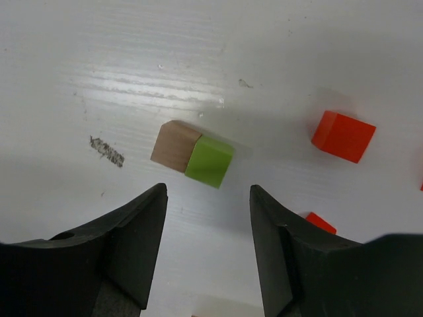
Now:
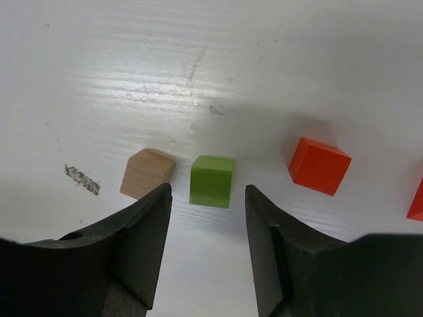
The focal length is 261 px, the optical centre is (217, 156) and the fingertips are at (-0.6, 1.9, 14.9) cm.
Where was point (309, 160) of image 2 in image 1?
[337, 128]
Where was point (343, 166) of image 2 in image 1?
[367, 135]
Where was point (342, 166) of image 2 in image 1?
[366, 135]
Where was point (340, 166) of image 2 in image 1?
[364, 135]
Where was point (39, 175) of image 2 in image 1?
[63, 147]
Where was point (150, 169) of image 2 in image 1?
[178, 140]
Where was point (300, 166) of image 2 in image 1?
[328, 133]
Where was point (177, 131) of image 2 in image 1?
[206, 103]
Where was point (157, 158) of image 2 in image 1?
[185, 130]
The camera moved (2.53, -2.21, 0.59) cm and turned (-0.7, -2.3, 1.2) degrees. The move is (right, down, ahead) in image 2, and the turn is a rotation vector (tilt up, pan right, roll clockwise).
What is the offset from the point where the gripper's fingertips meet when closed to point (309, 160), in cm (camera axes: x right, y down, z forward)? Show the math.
Same point in image 1: (337, 128)
Lens distortion: small
Without the rotation = (337, 128) rotated by (0.7, 2.3, -1.2) degrees = (349, 122)
Disparity in x = 349 - 309 = 40 px
Pixels from centre = 349 - 217 = 132 px
Depth = (focal length * move right - pixels from centre * move ahead) / disparity = (261 * 2.53 - 132 * 0.59) / 40 = (660.33 - 77.88) / 40 = 582.45 / 40 = 14.6 cm
Right of the camera = (x - centre x) * depth / focal length = (309 - 217) * 14.6 / 261 = 5.1 cm
Down from the camera = (y - centre y) * depth / focal length = (160 - 156) * 14.6 / 261 = 0.2 cm
From the fingertips = (right, down, depth) - fingertips = (5.1, 0.2, 14.6) - (-0.6, 1.9, 14.9) = (5.7, -1.7, -0.3) cm
Is that point where the fingertips would close? no
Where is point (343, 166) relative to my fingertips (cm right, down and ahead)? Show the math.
Same point in image 1: (367, 135)
Lens distortion: small
Without the rotation = (367, 135) rotated by (0.7, 2.3, -1.2) degrees = (381, 128)
Disparity in x = 381 - 343 = 38 px
Pixels from centre = 381 - 217 = 164 px
Depth = (focal length * move right - pixels from centre * move ahead) / disparity = (261 * 2.53 - 164 * 0.59) / 38 = (660.33 - 96.76) / 38 = 563.57 / 38 = 14.8 cm
Right of the camera = (x - centre x) * depth / focal length = (343 - 217) * 14.8 / 261 = 7.1 cm
Down from the camera = (y - centre y) * depth / focal length = (166 - 156) * 14.8 / 261 = 0.6 cm
From the fingertips = (right, down, depth) - fingertips = (7.1, 0.6, 14.8) - (-0.6, 1.9, 14.9) = (7.7, -1.3, -0.1) cm
Is that point where the fingertips would close? no
